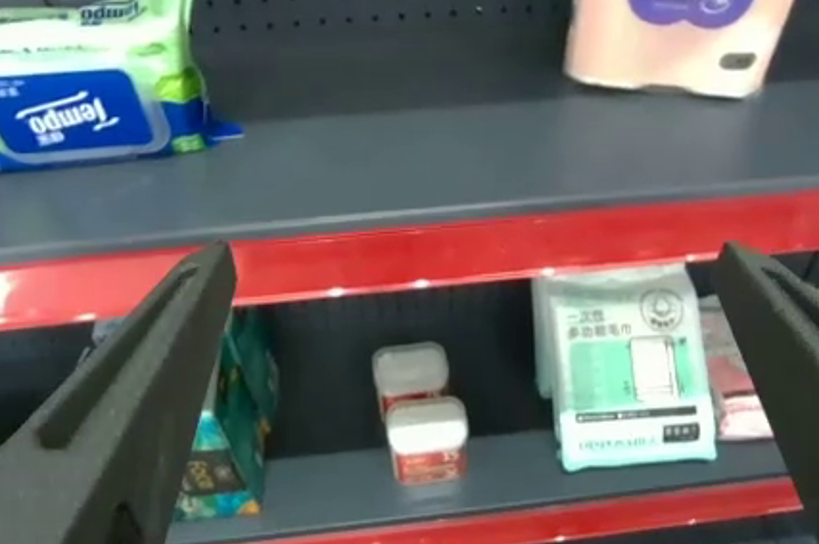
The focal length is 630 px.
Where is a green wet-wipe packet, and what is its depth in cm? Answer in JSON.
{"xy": [50, 75], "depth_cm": 42.2}
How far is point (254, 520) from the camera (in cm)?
69.6
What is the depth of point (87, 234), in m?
0.402
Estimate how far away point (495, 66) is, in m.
0.548
